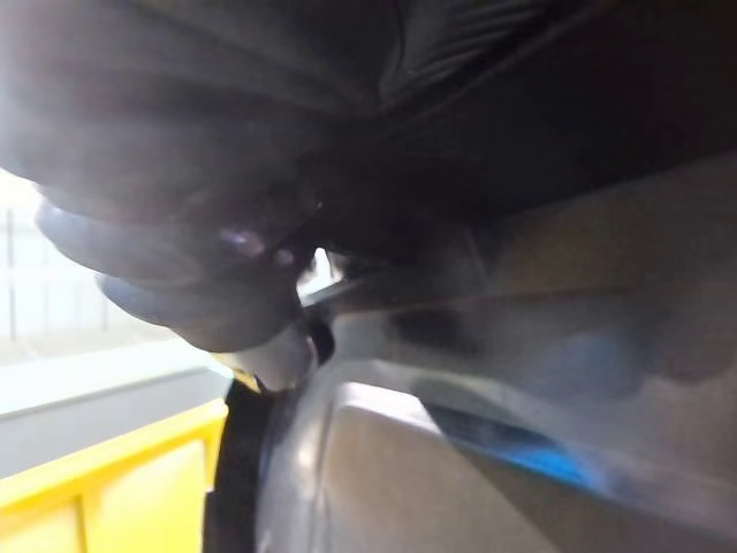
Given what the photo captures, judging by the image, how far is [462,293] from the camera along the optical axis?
0.10m

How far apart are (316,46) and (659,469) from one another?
103 millimetres

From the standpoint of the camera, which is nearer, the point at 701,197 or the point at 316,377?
the point at 701,197

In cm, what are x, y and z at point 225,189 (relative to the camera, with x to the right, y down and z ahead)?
(-2.3, -1.8, 6.1)

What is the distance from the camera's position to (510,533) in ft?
0.30

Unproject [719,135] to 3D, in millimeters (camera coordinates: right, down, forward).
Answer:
(72, -31, 68)

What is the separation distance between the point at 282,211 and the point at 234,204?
0.035ft

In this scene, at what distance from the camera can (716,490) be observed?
0.06m

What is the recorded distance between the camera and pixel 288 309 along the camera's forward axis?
0.10m

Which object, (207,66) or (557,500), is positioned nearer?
(207,66)

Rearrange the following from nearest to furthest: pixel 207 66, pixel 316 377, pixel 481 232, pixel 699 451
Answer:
pixel 207 66
pixel 699 451
pixel 481 232
pixel 316 377

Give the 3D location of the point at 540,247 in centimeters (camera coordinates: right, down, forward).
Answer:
(4.4, -1.1, 8.4)

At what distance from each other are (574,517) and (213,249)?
0.336 ft

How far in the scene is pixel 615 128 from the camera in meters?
0.07

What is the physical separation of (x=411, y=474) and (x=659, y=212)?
0.10 metres

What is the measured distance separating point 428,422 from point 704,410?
0.06 meters

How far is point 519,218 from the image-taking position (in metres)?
0.09

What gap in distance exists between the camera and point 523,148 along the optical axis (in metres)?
0.07

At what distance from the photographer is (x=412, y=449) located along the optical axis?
0.363 ft

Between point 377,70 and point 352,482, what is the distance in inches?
5.48

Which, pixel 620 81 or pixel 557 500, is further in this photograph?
pixel 557 500

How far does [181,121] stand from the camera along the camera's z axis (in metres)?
0.05

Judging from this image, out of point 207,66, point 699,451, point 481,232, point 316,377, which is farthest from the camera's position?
point 316,377
